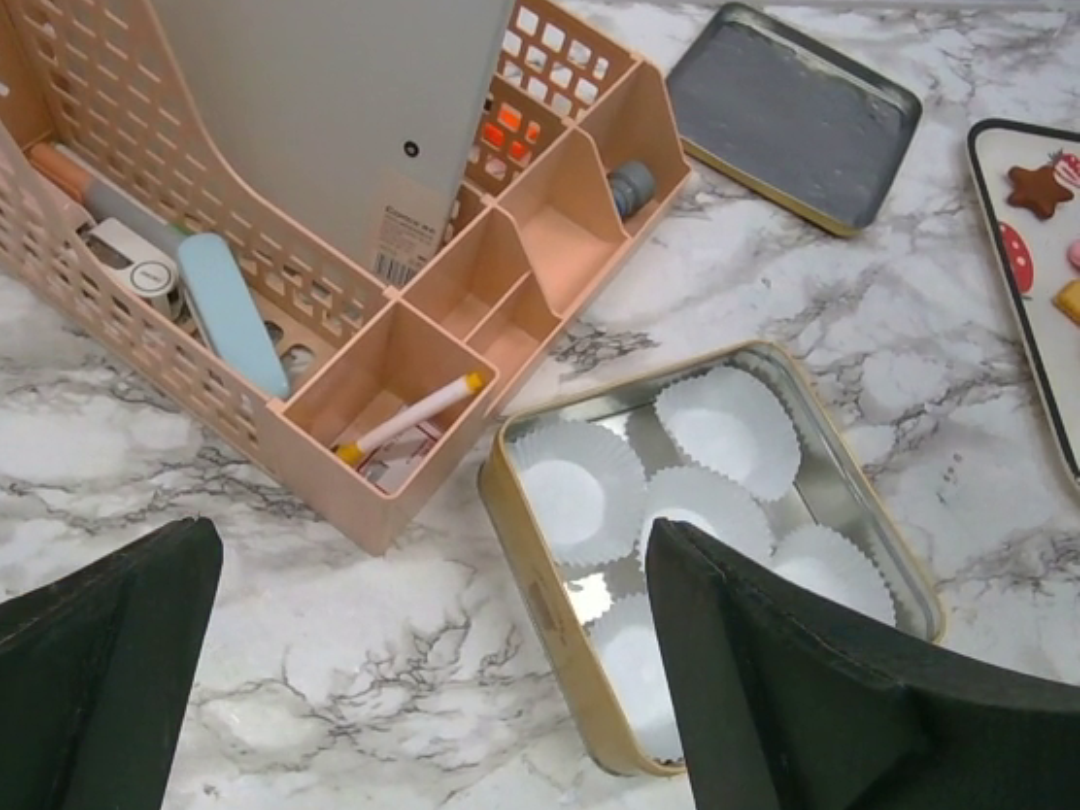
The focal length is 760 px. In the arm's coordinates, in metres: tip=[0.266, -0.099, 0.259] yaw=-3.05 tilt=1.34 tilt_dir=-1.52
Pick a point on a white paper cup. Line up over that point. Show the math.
White paper cup: pixel (719, 414)
Spot straight below the gripper: (369, 709)
Error right in the picture: about 0.198 m
Error up in the picture: about 0.170 m
Picture right, in the arm's axes = (cos(yaw), sin(yaw)) = (cos(-3.05), sin(-3.05)) = (-0.996, -0.091)
Picture up, in the arm's axes = (-sin(yaw), cos(yaw)) = (0.091, -0.996)
Move = error right * picture right + error up * picture up = 0.198 * (-0.996, -0.091) + 0.170 * (0.091, -0.996) = (-0.182, -0.187) m
Goal = tip + move = (0.266, -0.099) + (-0.182, -0.187) = (0.084, -0.286) m
Distance to move = sqrt((-0.182)^2 + (-0.187)^2) = 0.261 m
Already lined up (within 0.02 m)? 0.261 >= 0.02, so no
